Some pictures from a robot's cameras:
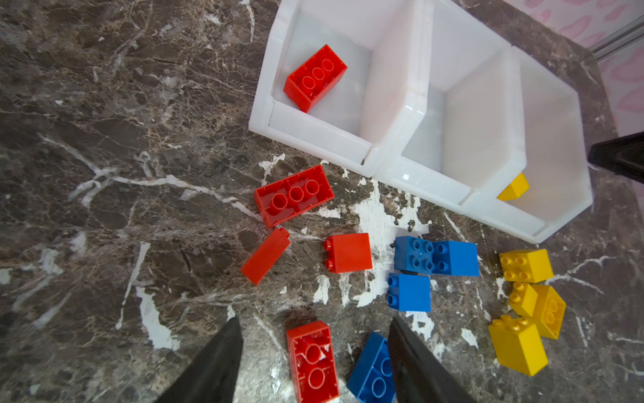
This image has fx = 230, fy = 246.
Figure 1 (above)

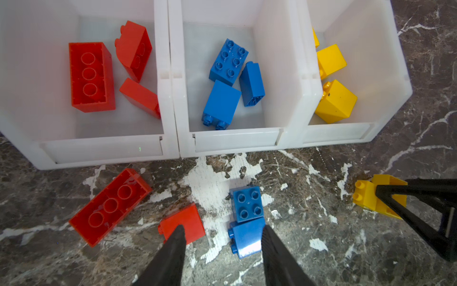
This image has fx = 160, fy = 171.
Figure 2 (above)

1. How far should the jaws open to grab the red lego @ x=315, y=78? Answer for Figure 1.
Looks like 3.5 centimeters.
